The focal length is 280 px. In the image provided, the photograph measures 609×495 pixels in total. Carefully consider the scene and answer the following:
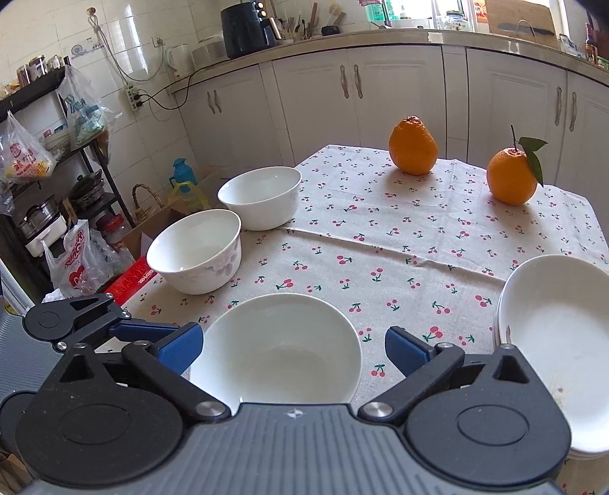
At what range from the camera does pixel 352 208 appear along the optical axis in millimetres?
373

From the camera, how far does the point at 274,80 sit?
112.1 cm

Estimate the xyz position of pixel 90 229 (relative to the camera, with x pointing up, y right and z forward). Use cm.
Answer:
(13.0, -83.4, 93.6)

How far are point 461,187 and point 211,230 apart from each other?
36.5 centimetres

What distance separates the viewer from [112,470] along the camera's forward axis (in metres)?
0.031

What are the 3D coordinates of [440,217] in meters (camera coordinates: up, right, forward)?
(0.056, 0.184, 0.322)

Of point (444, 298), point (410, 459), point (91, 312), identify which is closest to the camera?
point (410, 459)

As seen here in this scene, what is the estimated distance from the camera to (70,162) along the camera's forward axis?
3.730 feet

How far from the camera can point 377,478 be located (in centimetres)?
3.6

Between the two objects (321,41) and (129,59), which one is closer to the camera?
(321,41)

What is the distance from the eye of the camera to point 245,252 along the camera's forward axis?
1.120ft

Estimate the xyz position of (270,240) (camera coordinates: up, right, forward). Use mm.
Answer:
(27, -31, 349)

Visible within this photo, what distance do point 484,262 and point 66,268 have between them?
4.365ft

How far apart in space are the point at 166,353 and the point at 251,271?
21.8 cm

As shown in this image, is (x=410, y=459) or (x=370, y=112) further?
(x=370, y=112)

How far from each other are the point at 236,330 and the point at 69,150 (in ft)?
4.284

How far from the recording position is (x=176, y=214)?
104.4 centimetres

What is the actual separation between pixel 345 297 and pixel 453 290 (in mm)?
105

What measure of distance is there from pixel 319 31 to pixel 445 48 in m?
0.883

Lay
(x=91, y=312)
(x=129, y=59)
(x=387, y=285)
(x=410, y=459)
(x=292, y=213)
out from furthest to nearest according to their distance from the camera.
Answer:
(x=129, y=59) > (x=292, y=213) > (x=387, y=285) > (x=91, y=312) > (x=410, y=459)

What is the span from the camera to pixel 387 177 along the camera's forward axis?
427 millimetres

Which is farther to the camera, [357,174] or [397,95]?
[397,95]

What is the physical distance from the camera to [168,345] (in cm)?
10.0
